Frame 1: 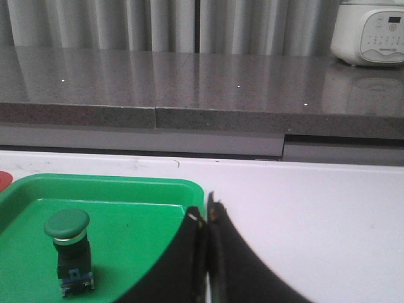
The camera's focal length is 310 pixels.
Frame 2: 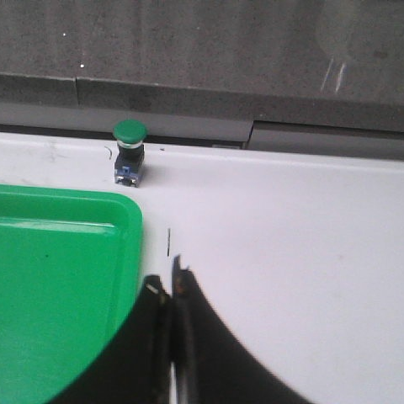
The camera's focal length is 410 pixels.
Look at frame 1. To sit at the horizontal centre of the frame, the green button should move right.
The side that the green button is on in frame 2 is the left.
